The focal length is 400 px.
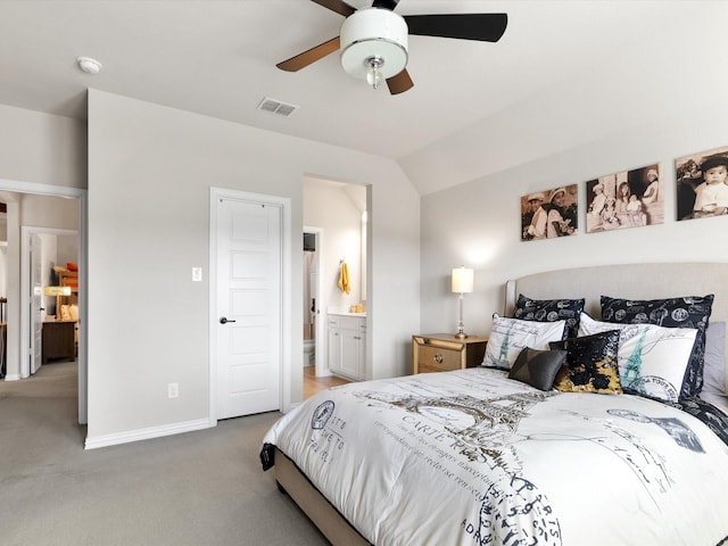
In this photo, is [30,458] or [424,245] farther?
[424,245]

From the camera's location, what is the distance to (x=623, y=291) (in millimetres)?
2770

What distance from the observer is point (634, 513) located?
4.17 ft

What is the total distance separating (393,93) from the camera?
243 centimetres

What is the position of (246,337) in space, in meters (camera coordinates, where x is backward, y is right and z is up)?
(-3.75, -1.09, -0.60)

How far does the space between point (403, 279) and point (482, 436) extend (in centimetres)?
324

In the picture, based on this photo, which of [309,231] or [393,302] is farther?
[309,231]

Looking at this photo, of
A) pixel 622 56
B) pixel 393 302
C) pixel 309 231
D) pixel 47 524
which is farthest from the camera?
pixel 309 231

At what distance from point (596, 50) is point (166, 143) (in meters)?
3.21

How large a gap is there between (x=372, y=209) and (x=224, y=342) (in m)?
2.09

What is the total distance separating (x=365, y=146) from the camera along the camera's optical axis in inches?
165

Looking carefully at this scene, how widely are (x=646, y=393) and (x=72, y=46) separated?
12.6 feet

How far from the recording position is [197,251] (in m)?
3.47

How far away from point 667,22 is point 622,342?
1.77 meters

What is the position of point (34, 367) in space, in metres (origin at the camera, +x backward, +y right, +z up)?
(-5.77, -4.70, -1.36)

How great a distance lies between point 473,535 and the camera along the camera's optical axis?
1120 millimetres

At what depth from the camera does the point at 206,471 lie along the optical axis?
261 centimetres

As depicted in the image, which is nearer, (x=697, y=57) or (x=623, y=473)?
(x=623, y=473)

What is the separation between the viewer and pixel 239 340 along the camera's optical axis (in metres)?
3.71

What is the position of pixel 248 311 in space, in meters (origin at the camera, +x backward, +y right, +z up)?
(-3.76, -1.08, -0.36)

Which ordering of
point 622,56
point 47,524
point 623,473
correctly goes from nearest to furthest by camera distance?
point 623,473 < point 47,524 < point 622,56

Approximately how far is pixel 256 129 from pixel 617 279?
3.24 metres

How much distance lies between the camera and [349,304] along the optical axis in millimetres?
5871
